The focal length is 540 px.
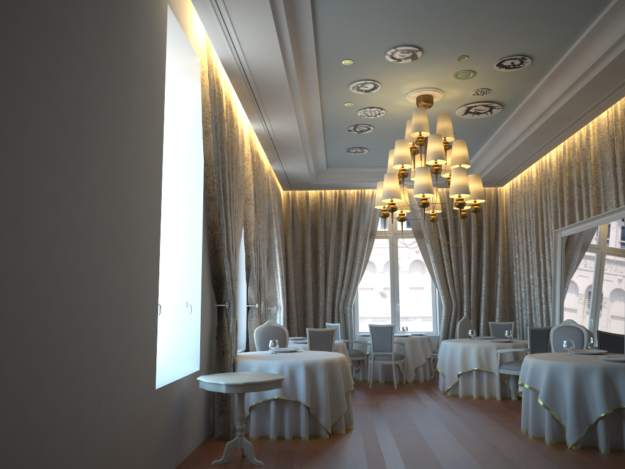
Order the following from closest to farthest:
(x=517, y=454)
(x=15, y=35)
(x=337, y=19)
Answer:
(x=15, y=35), (x=517, y=454), (x=337, y=19)

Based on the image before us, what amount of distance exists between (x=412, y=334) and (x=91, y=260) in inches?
337

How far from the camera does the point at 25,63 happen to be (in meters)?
2.57

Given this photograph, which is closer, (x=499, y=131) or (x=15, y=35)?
(x=15, y=35)

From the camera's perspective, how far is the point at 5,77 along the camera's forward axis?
241 cm

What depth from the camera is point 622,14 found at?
17.5 feet

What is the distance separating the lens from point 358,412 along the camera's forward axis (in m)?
7.29

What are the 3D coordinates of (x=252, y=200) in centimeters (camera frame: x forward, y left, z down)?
(817, 90, -51)

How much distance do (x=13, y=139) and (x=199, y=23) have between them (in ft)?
12.6

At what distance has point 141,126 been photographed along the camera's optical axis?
4.07m

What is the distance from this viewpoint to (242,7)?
483 centimetres

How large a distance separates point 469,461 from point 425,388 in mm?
4493

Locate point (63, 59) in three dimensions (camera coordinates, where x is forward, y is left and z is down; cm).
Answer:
(293, 134, -95)

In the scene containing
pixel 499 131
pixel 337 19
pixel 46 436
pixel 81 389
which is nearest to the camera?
pixel 46 436

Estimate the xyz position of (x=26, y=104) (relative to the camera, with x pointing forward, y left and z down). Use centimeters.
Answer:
(257, 136, -62)

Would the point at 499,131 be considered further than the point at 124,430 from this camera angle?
Yes

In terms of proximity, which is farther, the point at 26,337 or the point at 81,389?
the point at 81,389

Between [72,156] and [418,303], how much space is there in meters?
16.7

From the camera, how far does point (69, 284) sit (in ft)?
9.69

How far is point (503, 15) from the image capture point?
5.48m

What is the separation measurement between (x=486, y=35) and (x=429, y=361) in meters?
6.62

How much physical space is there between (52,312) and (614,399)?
514 centimetres

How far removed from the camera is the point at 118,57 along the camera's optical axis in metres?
3.67
